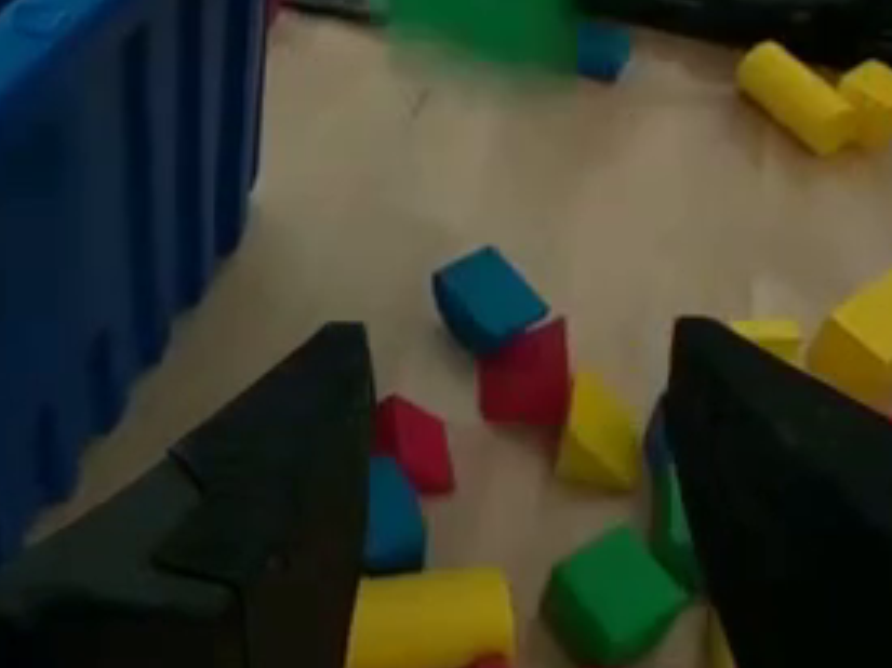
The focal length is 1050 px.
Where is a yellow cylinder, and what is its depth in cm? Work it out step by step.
Location: (780, 79)
Edge pixels: (746, 55), (848, 140)
Apparent span = √((848 − 746)² + (140 − 55)²) = 133 px
Actual span ≈ 6.6 cm
Distance = focal length × actual span / apparent span = 1050 × 6.6 / 133 = 52.1 cm
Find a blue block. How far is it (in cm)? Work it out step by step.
Location: (397, 536)
Edge pixels: (395, 465), (395, 572)
Apparent span = 572 − 465 = 107 px
Actual span ≈ 3.4 cm
Distance = focal length × actual span / apparent span = 1050 × 3.4 / 107 = 33.4 cm
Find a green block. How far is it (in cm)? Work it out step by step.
Location: (611, 595)
Edge pixels: (572, 556), (648, 649)
Apparent span = √((648 − 572)² + (649 − 556)²) = 120 px
Actual span ≈ 3.5 cm
Distance = focal length × actual span / apparent span = 1050 × 3.5 / 120 = 30.6 cm
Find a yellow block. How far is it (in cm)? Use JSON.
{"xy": [433, 620], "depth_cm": 31.0}
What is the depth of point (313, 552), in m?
0.07
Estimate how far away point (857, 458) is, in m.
0.07
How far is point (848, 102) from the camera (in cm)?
51.0
